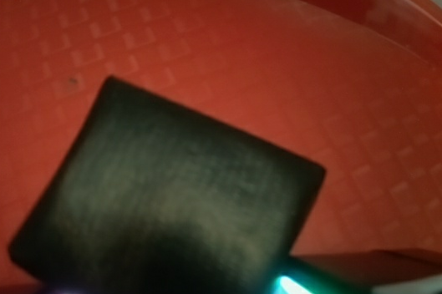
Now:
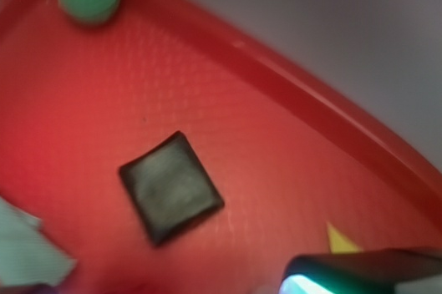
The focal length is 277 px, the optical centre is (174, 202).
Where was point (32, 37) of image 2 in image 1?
out of view
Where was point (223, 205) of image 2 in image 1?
moved
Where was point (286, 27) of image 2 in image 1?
out of view
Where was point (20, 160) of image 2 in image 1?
out of view
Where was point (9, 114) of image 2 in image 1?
out of view
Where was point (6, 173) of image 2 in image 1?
out of view
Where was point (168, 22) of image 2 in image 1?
out of view
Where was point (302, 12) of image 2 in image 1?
out of view
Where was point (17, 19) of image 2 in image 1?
out of view
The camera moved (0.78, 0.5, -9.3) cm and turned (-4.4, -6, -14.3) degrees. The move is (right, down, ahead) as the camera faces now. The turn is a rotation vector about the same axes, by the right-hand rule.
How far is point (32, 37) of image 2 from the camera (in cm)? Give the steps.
Match in image 1: out of view, so can't triangulate
Depth by eye ≈ 18.6 cm
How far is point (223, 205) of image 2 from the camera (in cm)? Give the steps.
Match in image 1: it moved, so can't triangulate
Depth by eye ≈ 15.7 cm
